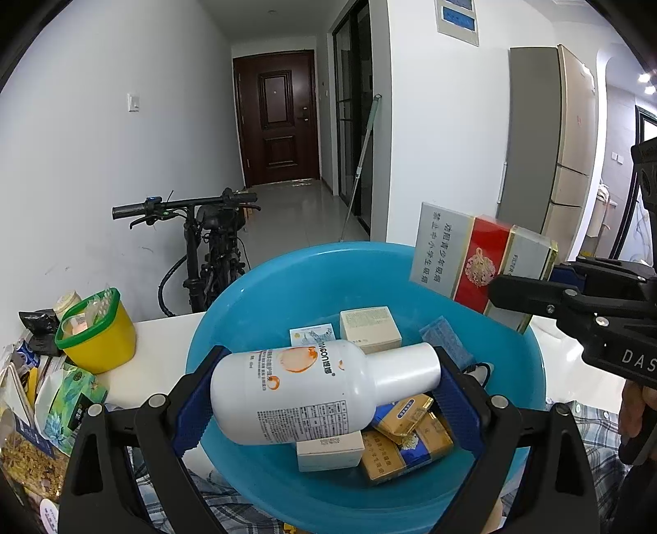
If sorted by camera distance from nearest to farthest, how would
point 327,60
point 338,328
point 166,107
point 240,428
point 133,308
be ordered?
point 240,428
point 338,328
point 133,308
point 166,107
point 327,60

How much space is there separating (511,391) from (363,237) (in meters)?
2.07

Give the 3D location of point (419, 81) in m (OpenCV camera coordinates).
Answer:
(0.510, -1.092, 1.016)

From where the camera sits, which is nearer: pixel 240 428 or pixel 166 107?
pixel 240 428

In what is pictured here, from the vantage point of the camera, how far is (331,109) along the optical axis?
2563mm

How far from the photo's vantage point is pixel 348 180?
9.100 ft

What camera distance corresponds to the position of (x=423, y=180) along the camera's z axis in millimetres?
1382

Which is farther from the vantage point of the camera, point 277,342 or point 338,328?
point 338,328

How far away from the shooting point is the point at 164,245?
110.9cm

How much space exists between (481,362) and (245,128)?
4084mm

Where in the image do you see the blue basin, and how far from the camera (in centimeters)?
[255, 300], 29.4 centimeters

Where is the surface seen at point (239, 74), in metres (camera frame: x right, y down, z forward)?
(-1.328, -3.037, 2.685)

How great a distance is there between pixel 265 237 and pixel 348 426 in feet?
7.79

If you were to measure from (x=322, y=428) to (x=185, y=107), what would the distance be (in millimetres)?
1994

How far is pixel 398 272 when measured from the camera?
0.34 m

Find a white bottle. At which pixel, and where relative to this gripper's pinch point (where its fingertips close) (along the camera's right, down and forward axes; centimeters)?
(312, 390), offset (-0.5, 0.3, -5.3)

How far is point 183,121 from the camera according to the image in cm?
126.6

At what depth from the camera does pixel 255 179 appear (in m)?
3.73

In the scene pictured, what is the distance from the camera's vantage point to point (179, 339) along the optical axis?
1.111 feet

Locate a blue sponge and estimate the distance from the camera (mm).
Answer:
(446, 339), 278 mm
